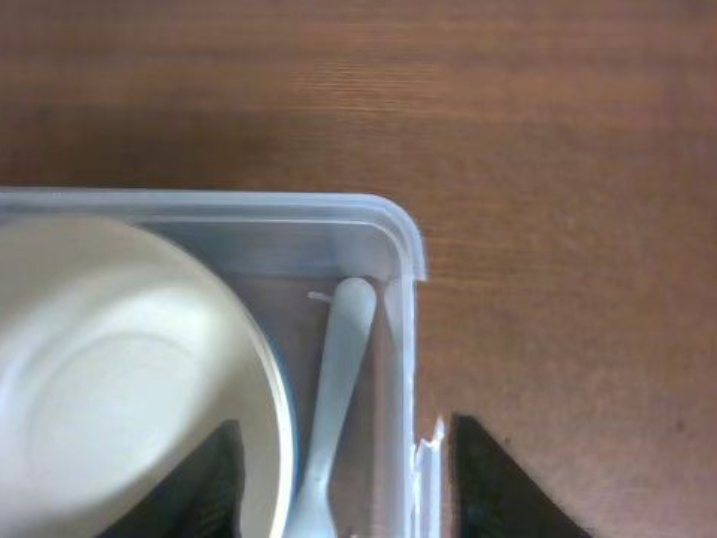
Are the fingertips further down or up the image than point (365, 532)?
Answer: The fingertips are further up in the image.
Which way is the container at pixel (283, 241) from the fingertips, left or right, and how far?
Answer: Around 2.2 centimeters left.
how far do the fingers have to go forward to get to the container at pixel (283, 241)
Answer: Around 11.8 centimeters to go.
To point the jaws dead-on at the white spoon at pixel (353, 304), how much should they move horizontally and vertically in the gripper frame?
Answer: It's 0.9 centimeters right and 4.9 centimeters down in the gripper's frame.
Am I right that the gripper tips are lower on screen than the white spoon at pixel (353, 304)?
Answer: Yes.
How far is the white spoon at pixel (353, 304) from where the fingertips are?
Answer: Something like 15.5 centimeters.
